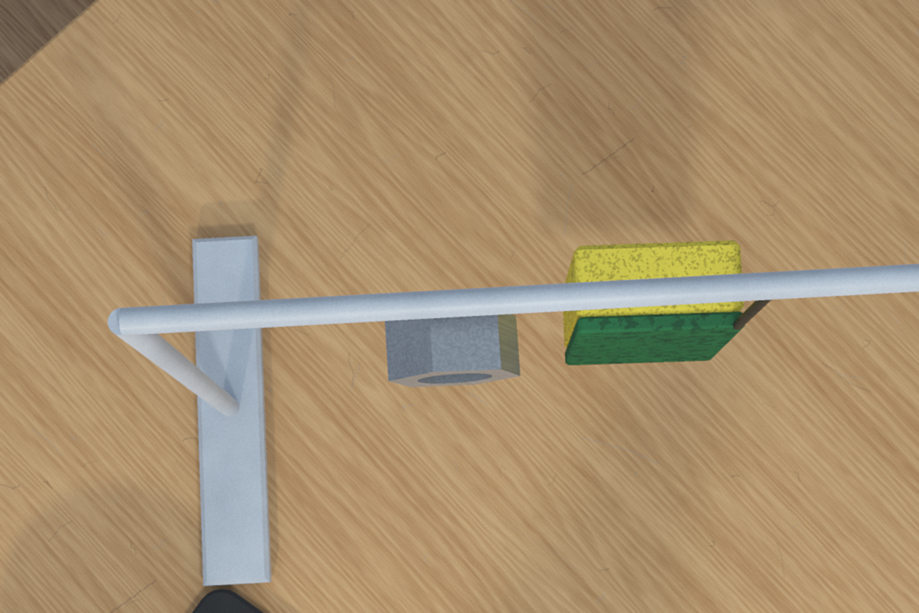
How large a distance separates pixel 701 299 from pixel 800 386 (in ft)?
0.934

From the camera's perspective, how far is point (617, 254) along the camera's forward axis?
0.633m

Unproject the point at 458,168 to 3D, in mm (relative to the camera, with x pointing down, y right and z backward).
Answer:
(-66, -1, -831)

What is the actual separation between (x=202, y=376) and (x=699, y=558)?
25.6cm

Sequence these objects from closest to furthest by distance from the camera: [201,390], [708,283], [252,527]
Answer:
1. [708,283]
2. [201,390]
3. [252,527]

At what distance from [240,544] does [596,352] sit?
0.207m

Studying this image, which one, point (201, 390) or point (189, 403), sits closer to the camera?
point (201, 390)

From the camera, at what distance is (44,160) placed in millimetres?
832

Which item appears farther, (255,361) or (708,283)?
(255,361)

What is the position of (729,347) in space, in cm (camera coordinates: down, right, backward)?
(1.9, 12.6, -81.7)

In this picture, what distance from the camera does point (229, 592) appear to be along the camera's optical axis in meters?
0.791

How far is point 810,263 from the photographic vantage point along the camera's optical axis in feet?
2.700

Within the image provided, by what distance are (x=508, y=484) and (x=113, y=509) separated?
0.182 m

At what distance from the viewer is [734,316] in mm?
629

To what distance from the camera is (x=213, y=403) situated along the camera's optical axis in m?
0.744

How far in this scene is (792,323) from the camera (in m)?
0.819

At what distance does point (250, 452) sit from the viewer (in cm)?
79.7
